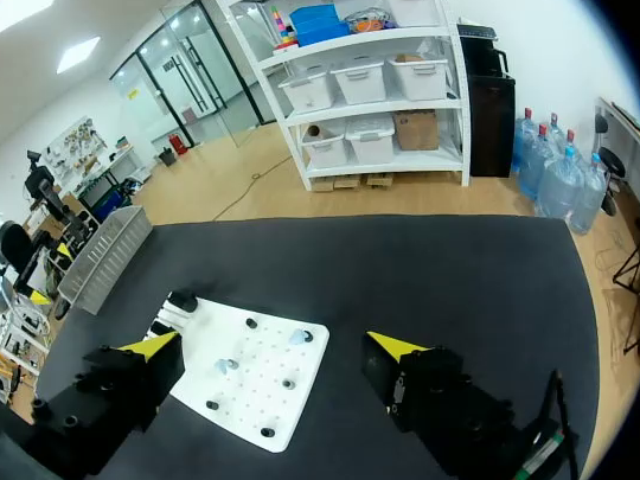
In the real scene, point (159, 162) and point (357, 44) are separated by 4.09 m, point to point.
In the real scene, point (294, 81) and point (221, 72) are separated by 2.30 m, point to point.
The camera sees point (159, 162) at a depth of 3.81 m.
